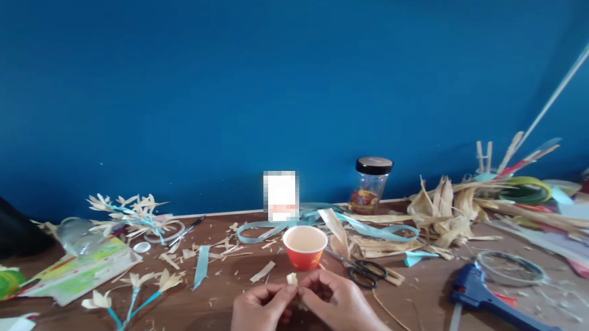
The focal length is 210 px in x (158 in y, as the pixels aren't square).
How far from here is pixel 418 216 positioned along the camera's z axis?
1.641 ft

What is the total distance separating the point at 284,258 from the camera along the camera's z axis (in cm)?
38.0

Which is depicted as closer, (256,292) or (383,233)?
(256,292)

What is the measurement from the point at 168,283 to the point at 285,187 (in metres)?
0.33

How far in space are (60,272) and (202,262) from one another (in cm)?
26.9

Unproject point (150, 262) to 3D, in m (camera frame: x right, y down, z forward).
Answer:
(-0.283, 0.255, 0.359)

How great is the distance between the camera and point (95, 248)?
38.3cm

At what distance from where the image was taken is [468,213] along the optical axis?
0.49m

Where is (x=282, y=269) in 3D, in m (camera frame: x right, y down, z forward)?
(-0.021, 0.252, 0.356)

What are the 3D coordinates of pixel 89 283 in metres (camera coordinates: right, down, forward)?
(-0.358, 0.274, 0.297)

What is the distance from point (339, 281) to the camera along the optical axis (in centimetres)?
26.2

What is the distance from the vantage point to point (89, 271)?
0.32m

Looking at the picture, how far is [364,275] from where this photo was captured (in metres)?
0.35

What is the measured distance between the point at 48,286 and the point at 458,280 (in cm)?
69.4

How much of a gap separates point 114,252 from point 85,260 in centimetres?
5.4

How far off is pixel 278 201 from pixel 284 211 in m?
0.04

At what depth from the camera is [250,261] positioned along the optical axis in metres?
0.37

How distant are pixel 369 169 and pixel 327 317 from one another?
34.7cm

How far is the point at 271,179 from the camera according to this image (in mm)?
482
